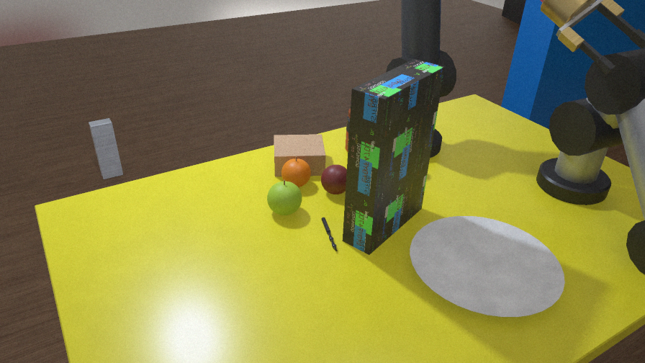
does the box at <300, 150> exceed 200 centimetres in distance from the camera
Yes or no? No.
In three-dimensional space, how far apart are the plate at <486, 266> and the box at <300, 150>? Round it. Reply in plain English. They're about 45 centimetres apart.
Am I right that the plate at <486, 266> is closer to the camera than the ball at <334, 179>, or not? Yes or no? Yes.
